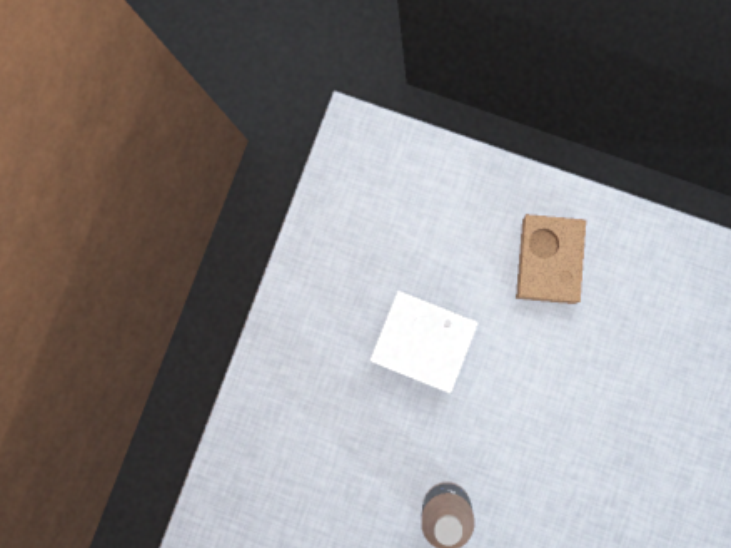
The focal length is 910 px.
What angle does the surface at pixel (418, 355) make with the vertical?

Approx. 90 degrees

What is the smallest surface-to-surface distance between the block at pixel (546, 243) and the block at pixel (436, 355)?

Approx. 2.4 inches

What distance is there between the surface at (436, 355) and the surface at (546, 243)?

Approx. 7.9 inches

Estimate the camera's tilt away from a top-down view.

Approx. 7 degrees

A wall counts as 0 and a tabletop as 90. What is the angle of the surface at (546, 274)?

Approx. 90 degrees

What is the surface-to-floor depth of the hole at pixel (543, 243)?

Approx. 0.8 inches

